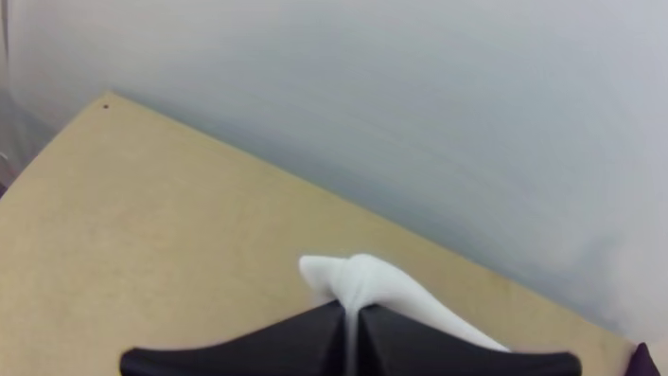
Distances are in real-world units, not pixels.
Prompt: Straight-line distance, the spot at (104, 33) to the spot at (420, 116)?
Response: 17.0 in

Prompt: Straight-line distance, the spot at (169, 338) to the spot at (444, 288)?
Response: 11.6 in

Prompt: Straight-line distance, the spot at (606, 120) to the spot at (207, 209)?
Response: 16.7 in

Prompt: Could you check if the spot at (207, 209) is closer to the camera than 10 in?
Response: No

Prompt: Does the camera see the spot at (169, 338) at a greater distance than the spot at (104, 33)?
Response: No

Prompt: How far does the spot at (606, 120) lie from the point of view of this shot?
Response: 9.5 in

